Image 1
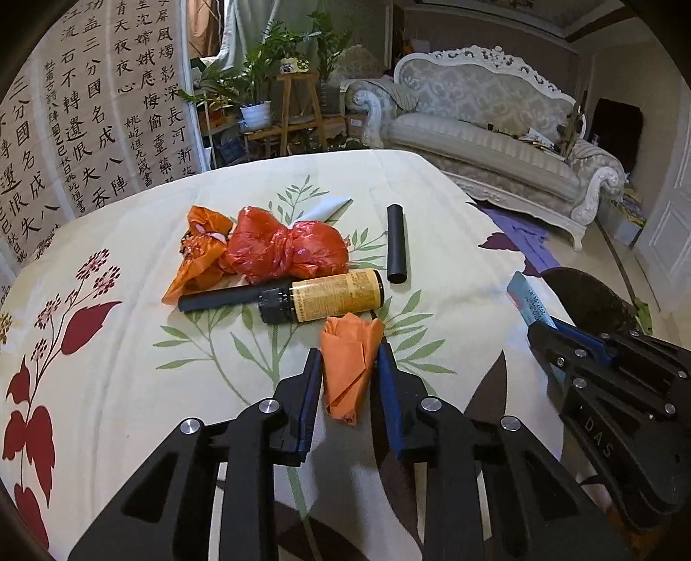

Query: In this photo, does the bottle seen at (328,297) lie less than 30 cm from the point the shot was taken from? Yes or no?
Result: Yes.
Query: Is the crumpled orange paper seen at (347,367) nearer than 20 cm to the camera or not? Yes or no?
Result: Yes.
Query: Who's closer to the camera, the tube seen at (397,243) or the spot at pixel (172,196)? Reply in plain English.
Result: The closer one is the tube seen at (397,243).
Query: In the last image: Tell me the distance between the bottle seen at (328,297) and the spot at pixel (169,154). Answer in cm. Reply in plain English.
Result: Looks like 111.1 cm.
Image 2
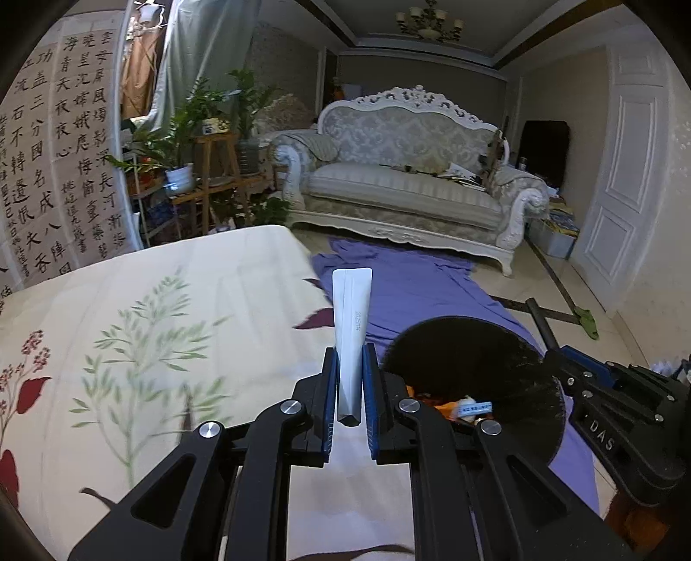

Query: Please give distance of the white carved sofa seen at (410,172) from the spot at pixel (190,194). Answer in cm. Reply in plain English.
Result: About 132.0 cm apart.
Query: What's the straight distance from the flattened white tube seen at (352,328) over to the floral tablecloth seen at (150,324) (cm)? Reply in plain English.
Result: It's about 24.2 cm.
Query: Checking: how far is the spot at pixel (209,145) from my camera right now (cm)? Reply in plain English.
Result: Its depth is about 102.6 cm.
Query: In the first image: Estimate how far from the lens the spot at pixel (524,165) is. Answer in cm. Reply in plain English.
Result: I'd say 115.3 cm.
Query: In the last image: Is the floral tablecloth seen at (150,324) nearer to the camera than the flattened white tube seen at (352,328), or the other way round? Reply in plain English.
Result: Looks like the flattened white tube.
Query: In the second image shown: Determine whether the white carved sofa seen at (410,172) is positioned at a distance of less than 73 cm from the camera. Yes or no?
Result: No.
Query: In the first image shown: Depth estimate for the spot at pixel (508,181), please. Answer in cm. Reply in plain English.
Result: 128.9 cm, roughly.
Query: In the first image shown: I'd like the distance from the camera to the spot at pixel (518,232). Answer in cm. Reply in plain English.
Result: It's about 131.0 cm away.
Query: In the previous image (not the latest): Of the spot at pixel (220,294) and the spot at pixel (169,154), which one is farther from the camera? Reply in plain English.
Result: Farther: the spot at pixel (169,154)
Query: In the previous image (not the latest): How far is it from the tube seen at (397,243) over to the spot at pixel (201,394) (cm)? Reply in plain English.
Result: I'd say 16.7 cm.
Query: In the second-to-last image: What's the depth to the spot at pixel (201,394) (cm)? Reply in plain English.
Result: Roughly 12.1 cm.
